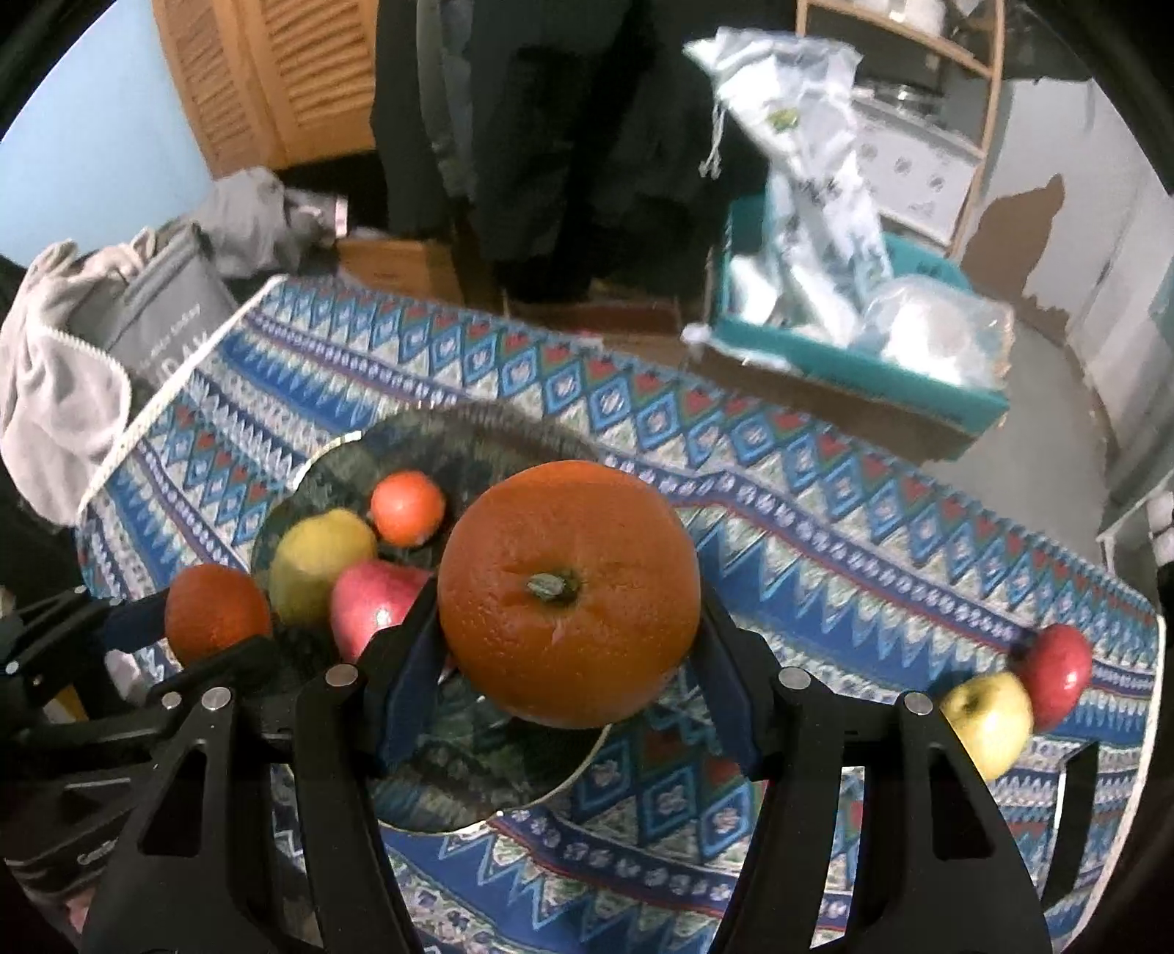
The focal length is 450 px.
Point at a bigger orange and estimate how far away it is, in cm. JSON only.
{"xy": [569, 584], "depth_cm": 8.2}
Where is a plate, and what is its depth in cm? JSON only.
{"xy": [478, 763], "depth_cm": 20.1}
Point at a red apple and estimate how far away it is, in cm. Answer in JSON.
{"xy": [373, 594], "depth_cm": 18.6}
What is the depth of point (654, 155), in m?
0.425
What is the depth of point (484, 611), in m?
0.085
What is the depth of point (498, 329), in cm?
34.2
